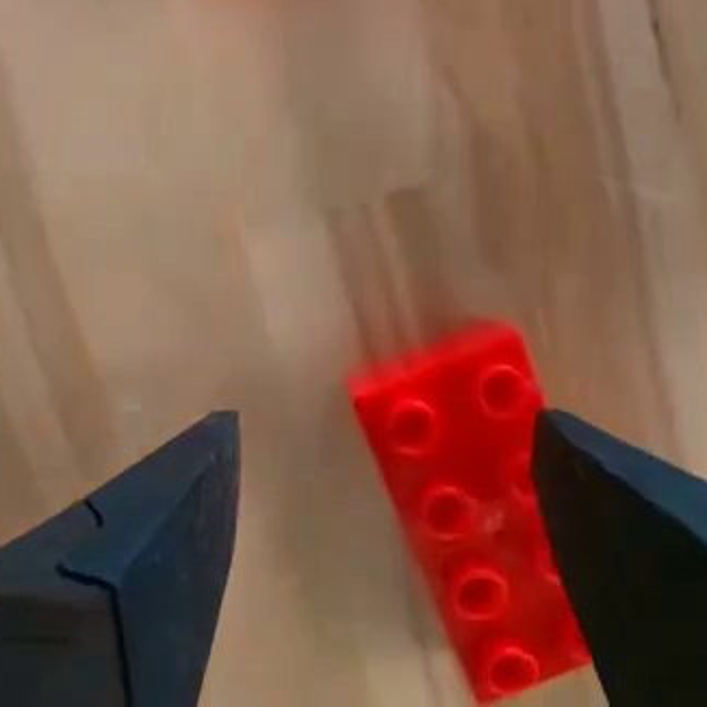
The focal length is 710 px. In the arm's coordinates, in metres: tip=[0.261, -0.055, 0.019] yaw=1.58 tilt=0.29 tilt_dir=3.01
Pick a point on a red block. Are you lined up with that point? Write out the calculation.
Red block: at (447, 404)
Spot straight below the gripper: (381, 409)
Error right in the picture: about 0.012 m
Error up in the picture: about 0.001 m
Picture right, in the arm's axes = (cos(yaw), sin(yaw)) = (cos(1.58), sin(1.58)) = (-0.009, 1.000)
Picture up, in the arm's axes = (-sin(yaw), cos(yaw)) = (-1.000, -0.009)
Move = error right * picture right + error up * picture up = 0.012 * (-0.009, 1.000) + 0.001 * (-1.000, -0.009) = (-0.001, 0.012) m
Target = tip + move = (0.261, -0.055) + (-0.001, 0.012) = (0.260, -0.043) m
Length of the move = sqrt((-0.001)^2 + 0.012^2) = 0.012 m
Lined up (within 0.02 m)? 0.012 < 0.02, so yes
